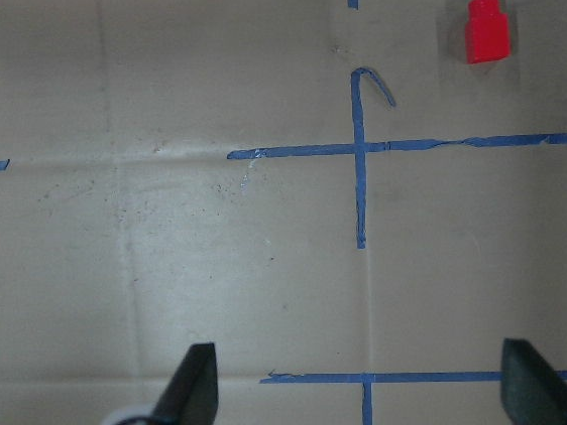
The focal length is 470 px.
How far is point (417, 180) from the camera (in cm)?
46.7
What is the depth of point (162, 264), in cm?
49.6
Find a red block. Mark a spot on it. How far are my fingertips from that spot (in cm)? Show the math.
Where the fingertips would meet: at (356, 351), depth ≈ 16.0 cm
Red block: at (486, 27), depth ≈ 41.7 cm
Forward = object depth − fingertip depth = 41.7 − 16.0 = 25.7 cm
Right of the fingertips ≈ 13.5 cm
Down from the fingertips ≈ -19.6 cm
Straight-line distance = √(forward² + right² + down²) = √(25.7² + 13.5² + (-19.6)²) = 35.0 cm
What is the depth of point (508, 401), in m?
0.139
